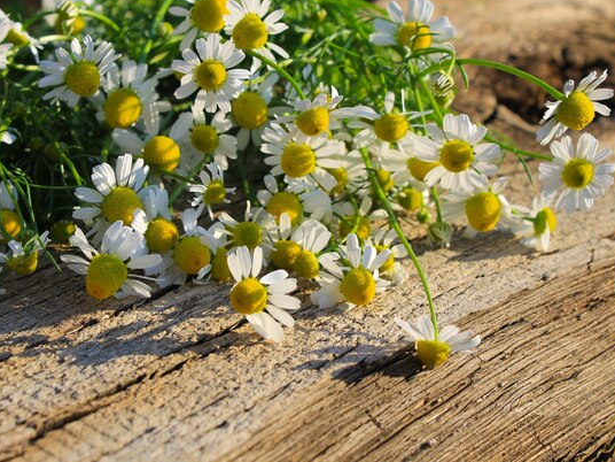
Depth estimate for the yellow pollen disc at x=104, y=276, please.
273 mm
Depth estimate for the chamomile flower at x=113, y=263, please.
275 mm
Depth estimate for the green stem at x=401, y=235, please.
277 mm
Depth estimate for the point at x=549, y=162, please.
307 mm
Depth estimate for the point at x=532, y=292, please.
298 mm
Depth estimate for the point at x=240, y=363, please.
264 mm
